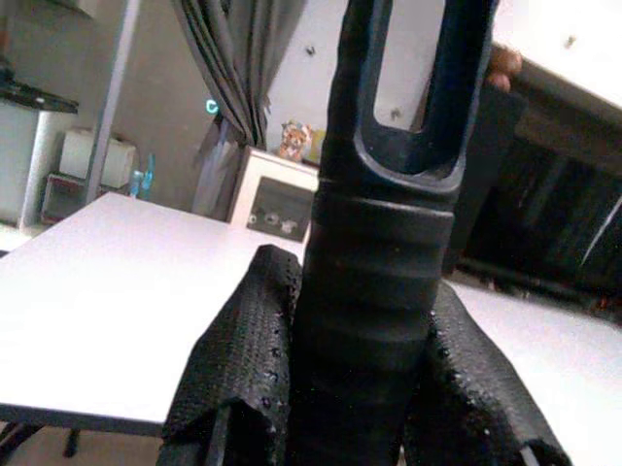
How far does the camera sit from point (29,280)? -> That's 459mm.
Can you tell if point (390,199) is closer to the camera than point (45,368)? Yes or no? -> yes
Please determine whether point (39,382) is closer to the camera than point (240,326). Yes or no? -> no
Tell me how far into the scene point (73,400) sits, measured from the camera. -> Depth: 325mm.
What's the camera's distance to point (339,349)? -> Estimated at 64mm.
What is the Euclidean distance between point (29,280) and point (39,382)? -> Somewhere around 177mm.
